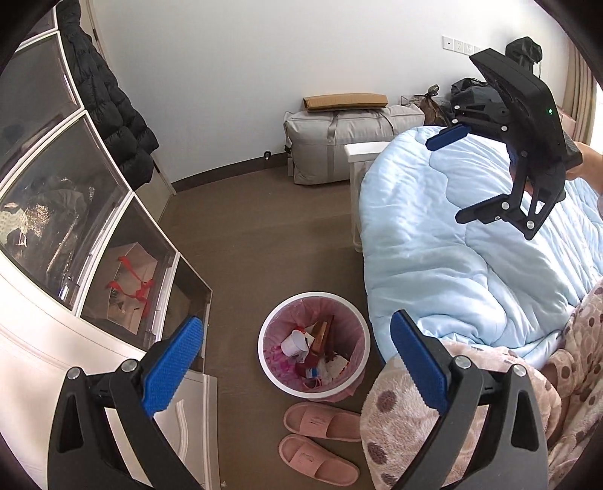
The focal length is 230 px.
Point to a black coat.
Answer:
[109,97]

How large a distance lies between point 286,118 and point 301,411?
116.3cm

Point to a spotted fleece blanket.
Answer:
[408,426]

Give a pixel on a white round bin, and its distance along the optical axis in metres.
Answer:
(268, 371), 0.464 metres

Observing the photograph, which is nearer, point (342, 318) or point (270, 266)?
point (342, 318)

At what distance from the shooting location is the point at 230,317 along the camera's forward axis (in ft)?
2.831

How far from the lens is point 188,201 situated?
1.385 metres

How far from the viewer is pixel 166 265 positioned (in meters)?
0.682

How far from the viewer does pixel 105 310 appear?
0.423 m

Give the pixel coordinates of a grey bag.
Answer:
[339, 143]

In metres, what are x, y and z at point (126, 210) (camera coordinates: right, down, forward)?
(-0.461, -0.114, 0.490)

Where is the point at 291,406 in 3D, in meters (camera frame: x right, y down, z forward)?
(-0.020, 0.480, 0.608)

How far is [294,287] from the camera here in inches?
35.29

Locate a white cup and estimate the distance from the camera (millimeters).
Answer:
(293,343), 609 millimeters

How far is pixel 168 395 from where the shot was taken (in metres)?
0.069

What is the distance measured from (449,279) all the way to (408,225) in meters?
0.128

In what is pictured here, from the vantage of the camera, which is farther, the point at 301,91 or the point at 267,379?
the point at 301,91

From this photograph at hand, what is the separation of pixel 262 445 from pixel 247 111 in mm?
1551

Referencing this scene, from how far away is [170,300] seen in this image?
0.728 meters

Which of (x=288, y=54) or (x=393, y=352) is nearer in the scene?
(x=393, y=352)

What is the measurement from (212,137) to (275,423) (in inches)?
58.04

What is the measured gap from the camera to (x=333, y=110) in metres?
0.923
